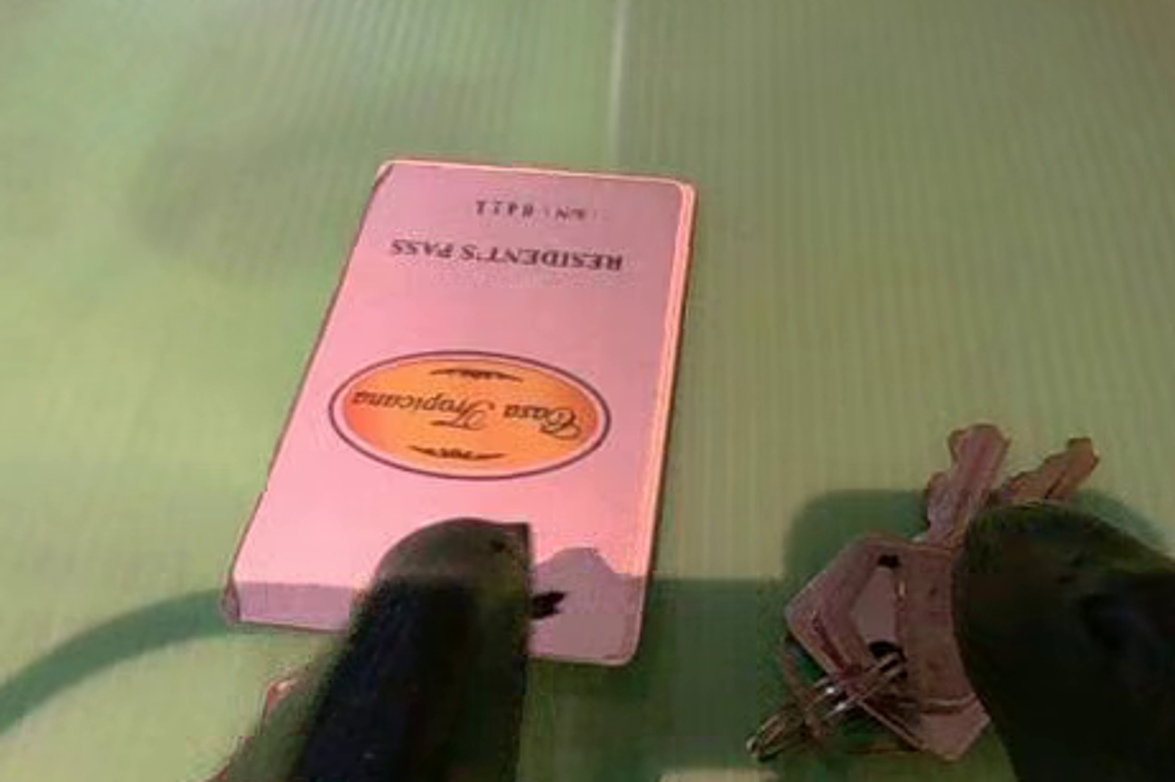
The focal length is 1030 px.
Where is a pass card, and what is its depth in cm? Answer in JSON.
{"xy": [482, 401], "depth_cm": 15.4}
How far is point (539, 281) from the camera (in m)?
0.17
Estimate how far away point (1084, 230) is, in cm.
17.4
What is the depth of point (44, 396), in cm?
15.6
